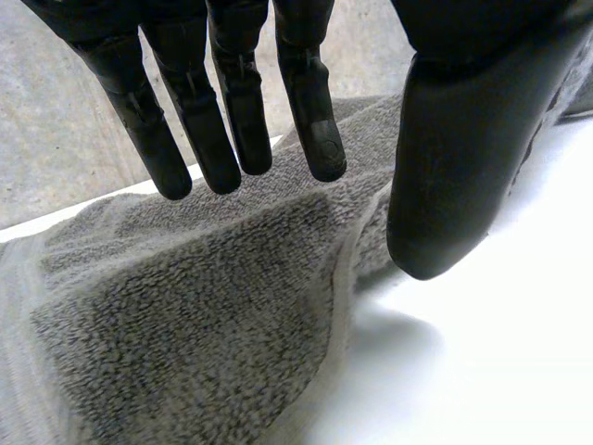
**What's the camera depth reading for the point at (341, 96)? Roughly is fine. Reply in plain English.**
The camera sees the point at (341, 96) at a depth of 86cm.

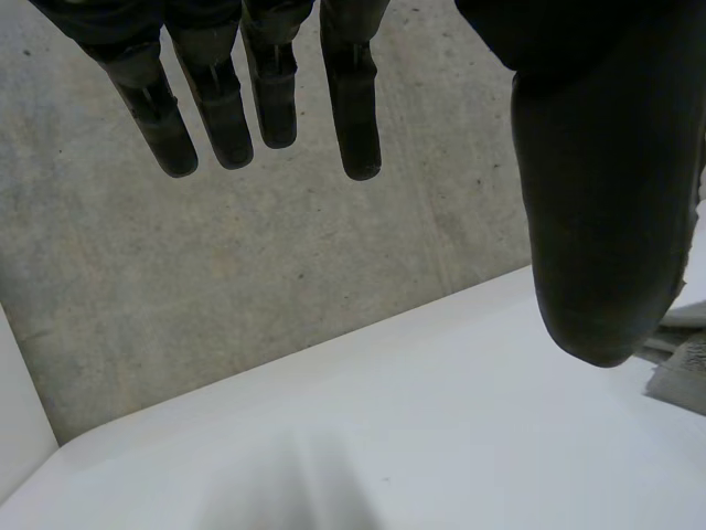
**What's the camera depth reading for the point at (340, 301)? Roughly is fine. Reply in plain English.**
The camera sees the point at (340, 301) at a depth of 63cm.

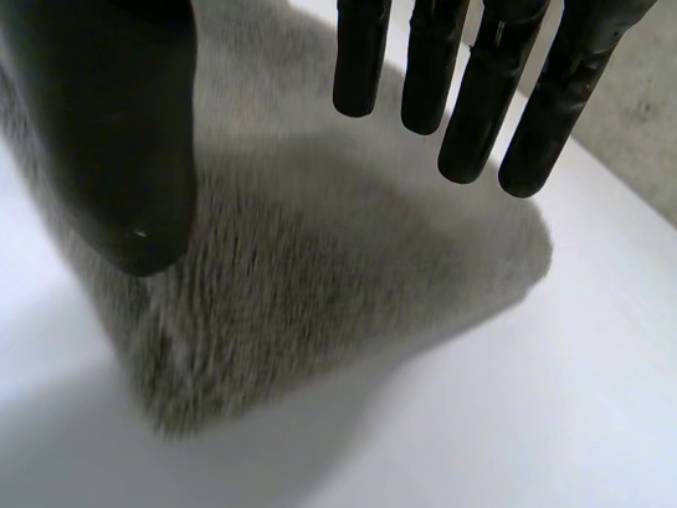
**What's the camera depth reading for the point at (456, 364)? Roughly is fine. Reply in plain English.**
The camera sees the point at (456, 364) at a depth of 24cm.

